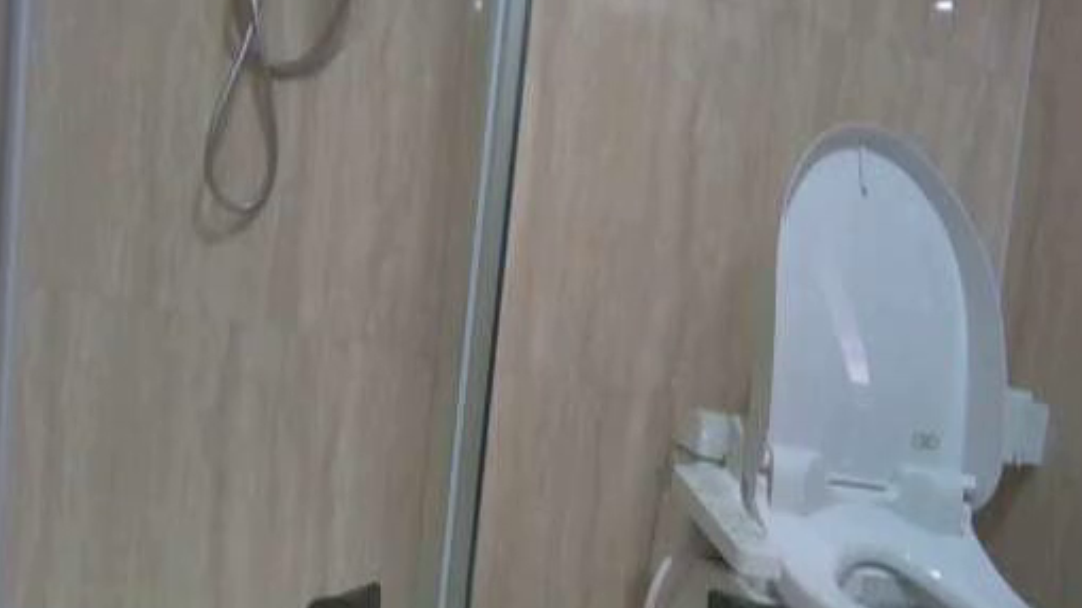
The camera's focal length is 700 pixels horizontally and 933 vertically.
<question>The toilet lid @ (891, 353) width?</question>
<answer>About 37.3 cm</answer>
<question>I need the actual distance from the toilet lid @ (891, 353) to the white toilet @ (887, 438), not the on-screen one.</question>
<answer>About 10.7 cm</answer>
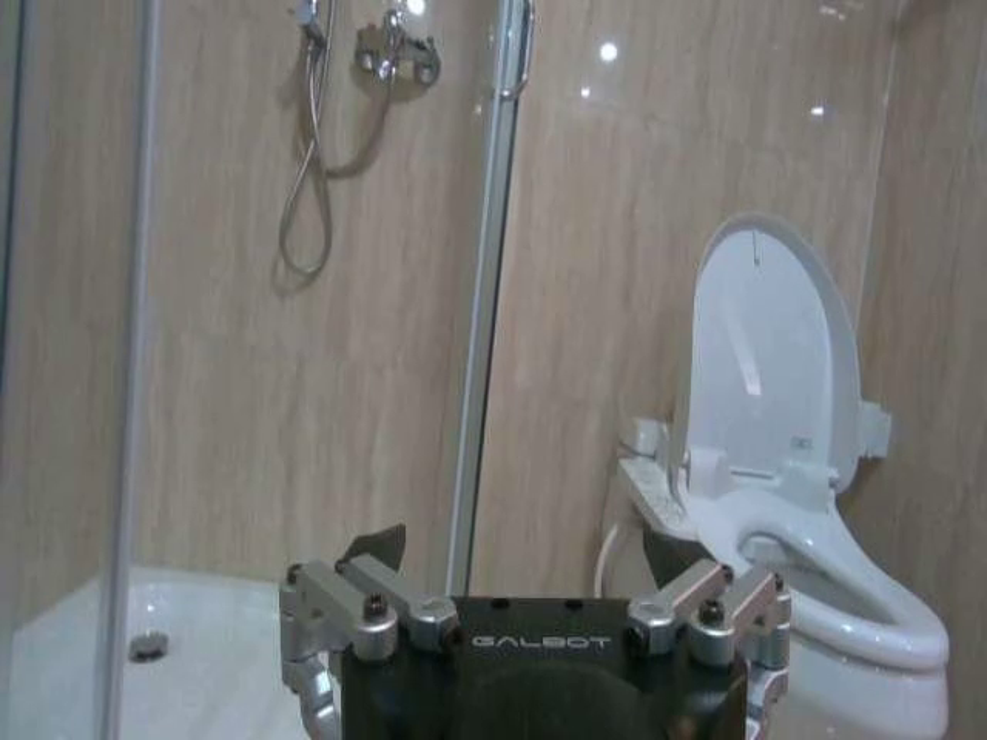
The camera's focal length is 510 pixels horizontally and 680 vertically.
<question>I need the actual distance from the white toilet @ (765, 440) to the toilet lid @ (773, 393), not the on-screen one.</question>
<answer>About 8.2 cm</answer>
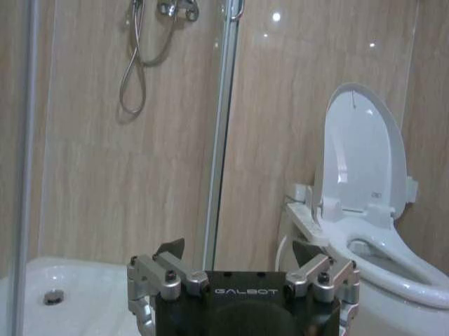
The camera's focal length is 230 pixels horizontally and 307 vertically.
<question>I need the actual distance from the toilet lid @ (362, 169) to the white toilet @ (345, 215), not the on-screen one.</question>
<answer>About 18.5 cm</answer>
